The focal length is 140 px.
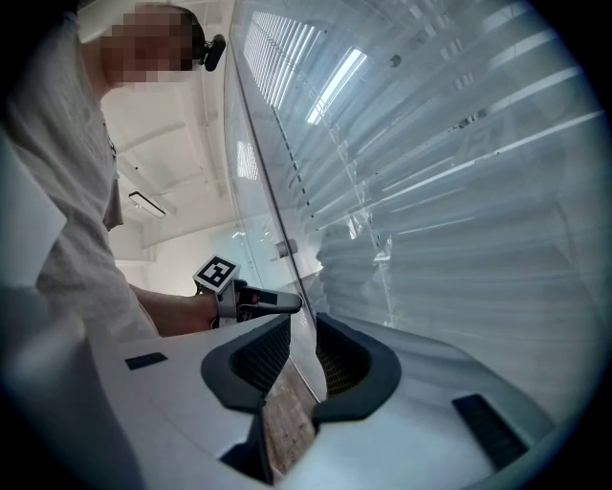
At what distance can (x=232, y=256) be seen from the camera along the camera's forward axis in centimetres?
399.7

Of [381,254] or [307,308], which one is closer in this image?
[381,254]

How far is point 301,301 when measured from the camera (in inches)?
10.09

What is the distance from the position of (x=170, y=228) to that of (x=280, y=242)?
516.4cm

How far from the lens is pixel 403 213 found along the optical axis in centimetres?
9.8

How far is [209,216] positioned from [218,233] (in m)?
0.601

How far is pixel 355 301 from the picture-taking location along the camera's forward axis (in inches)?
7.08

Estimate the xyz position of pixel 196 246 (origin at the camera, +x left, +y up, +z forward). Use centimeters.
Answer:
(316.7, -8.0, 368.8)

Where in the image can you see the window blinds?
[459, 182]

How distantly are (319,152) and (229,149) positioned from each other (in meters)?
1.358

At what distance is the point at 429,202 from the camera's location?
0.253 ft

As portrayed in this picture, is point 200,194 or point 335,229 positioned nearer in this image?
point 335,229

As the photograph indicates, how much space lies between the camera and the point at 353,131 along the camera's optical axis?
111 mm

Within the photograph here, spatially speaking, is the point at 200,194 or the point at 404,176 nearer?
the point at 404,176

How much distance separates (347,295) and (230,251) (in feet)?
14.501

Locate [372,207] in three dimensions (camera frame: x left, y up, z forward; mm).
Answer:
(-63, 33, 123)

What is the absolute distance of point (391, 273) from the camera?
0.123m

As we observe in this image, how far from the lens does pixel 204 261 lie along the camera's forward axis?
368.2cm
